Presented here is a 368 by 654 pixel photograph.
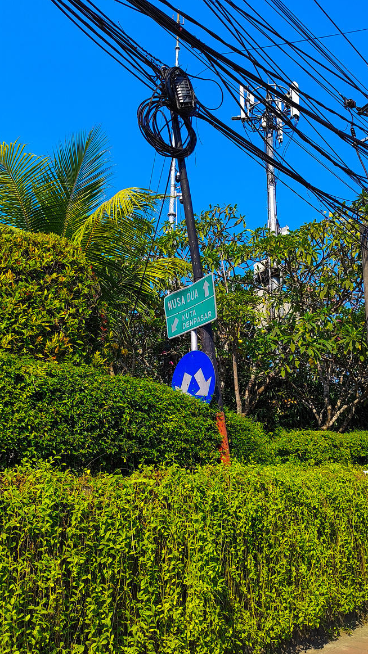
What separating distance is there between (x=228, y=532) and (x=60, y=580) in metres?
1.44

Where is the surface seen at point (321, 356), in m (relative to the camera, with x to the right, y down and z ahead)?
(2.78, 0.60, 11.51)

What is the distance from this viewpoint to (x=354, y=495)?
5.57 meters

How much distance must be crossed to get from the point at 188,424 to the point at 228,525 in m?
1.81

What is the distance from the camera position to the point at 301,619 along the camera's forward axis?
4.68m

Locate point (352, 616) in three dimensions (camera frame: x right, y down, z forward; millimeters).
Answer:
(1605, 2759, 5450)

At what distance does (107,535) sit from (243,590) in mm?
1475

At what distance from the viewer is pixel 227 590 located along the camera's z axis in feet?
13.6

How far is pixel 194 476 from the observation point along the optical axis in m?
4.20

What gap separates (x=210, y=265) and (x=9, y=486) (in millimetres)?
10023

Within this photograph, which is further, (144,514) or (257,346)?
(257,346)

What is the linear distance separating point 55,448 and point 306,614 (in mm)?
2514

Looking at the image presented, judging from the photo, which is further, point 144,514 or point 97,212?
point 97,212

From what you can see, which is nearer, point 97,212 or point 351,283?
point 97,212

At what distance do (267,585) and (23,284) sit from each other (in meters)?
3.72

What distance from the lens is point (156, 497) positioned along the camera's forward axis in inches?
150

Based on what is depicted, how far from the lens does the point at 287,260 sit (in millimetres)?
12837

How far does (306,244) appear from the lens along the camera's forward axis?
12.5 m

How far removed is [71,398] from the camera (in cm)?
512

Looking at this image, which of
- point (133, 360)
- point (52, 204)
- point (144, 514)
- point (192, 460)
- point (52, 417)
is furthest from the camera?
point (133, 360)

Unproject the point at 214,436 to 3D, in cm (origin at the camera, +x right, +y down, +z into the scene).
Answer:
(33, 119, 620)

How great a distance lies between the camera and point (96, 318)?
22.3ft

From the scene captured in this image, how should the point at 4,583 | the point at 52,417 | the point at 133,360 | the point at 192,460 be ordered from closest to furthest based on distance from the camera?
the point at 4,583 < the point at 52,417 < the point at 192,460 < the point at 133,360
